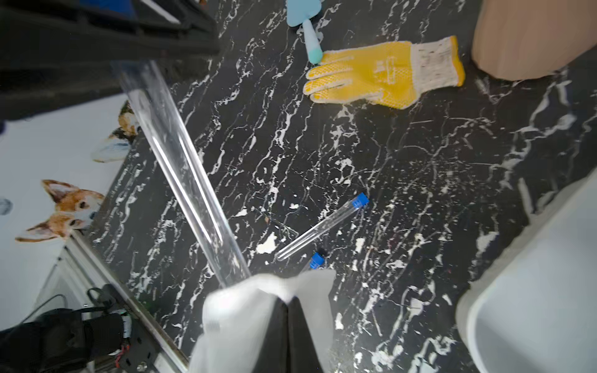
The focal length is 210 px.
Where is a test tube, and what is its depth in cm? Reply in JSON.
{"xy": [353, 205], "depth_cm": 30.6}
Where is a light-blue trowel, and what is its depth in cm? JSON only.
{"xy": [297, 17], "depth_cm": 42.5}
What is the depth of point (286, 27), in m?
0.445
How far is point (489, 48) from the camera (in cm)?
27.0
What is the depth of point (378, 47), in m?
0.351
